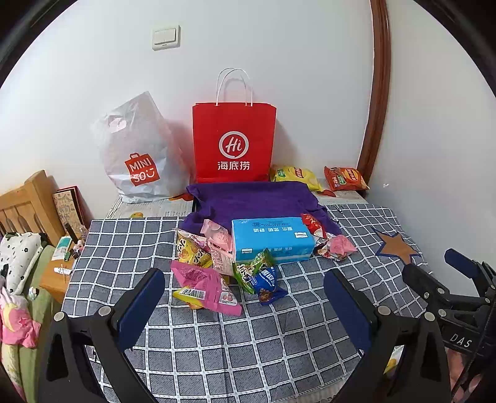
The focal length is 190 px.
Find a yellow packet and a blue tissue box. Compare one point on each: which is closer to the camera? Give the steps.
Yellow packet: pixel (279, 174), depth ≈ 62.2 cm
Blue tissue box: pixel (288, 240), depth ≈ 34.9 cm
Comparison: 34.9 < 62.2
Answer: blue tissue box
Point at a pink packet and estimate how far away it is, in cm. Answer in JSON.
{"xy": [204, 289], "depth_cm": 25.8}
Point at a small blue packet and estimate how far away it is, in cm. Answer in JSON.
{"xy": [264, 281], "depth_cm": 29.8}
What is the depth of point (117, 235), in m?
0.394
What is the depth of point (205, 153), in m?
0.523
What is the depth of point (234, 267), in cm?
34.0
